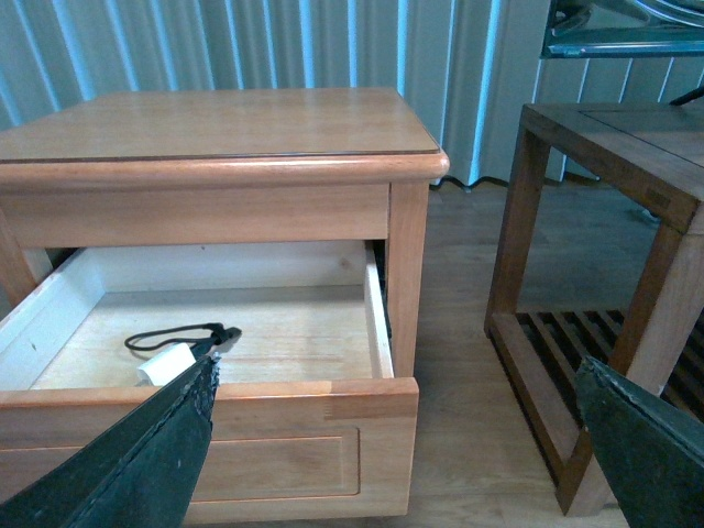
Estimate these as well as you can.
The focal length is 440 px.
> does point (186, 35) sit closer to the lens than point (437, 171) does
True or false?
false
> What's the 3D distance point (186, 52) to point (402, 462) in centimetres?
Roughly 147.7 centimeters in a straight line.
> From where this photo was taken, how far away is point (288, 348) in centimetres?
Point (288, 348) sits about 47.0 centimeters away.
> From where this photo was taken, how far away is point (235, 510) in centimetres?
Its depth is about 34.2 centimeters.
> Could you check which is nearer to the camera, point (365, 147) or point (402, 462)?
Point (402, 462), it seems.
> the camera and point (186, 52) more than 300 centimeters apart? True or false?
false
